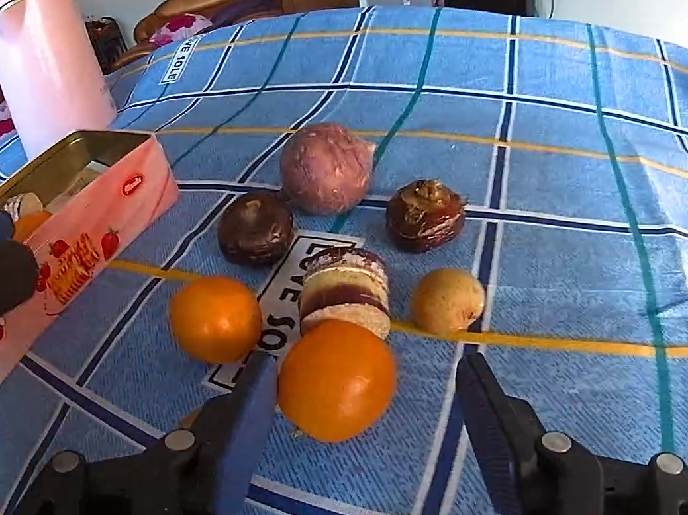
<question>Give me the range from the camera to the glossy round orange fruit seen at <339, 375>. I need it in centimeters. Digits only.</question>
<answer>11.2</answer>
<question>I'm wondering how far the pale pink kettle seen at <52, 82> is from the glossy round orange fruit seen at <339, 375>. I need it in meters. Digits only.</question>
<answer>0.464</answer>
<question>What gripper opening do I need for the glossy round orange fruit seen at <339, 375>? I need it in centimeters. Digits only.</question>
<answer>3.4</answer>
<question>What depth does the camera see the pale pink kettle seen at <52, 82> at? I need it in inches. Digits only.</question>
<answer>12.8</answer>
